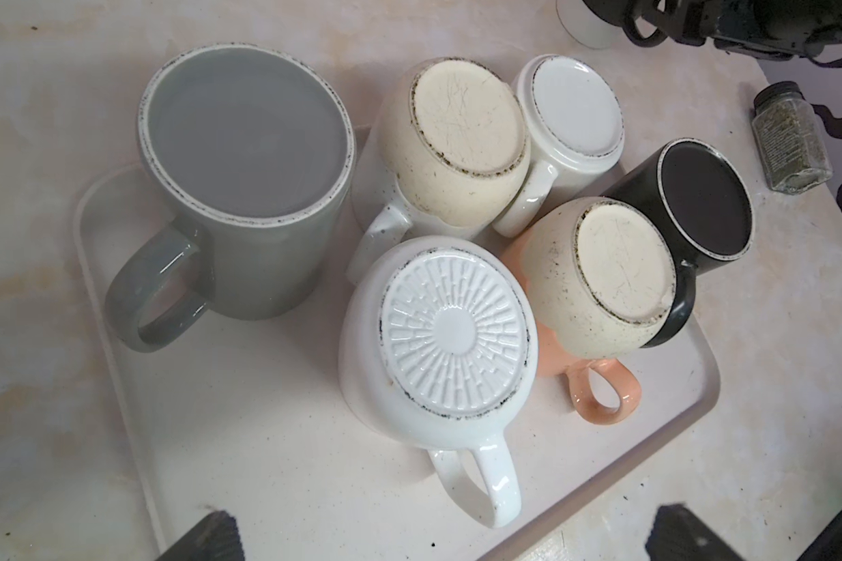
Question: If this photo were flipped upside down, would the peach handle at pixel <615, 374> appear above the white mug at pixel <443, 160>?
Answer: yes

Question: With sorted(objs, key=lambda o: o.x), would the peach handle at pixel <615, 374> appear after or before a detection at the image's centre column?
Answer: after

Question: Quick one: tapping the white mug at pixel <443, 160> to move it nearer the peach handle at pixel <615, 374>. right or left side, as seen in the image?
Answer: left

